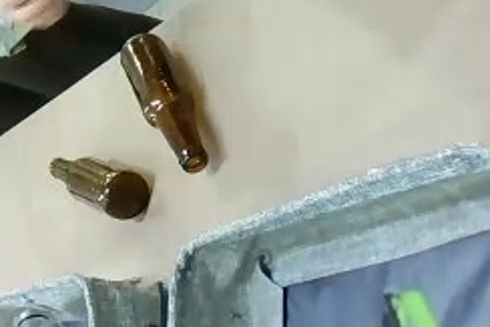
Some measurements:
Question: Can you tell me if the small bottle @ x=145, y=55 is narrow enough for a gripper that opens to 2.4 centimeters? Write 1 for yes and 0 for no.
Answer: 0

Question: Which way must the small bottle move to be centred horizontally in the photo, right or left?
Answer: right

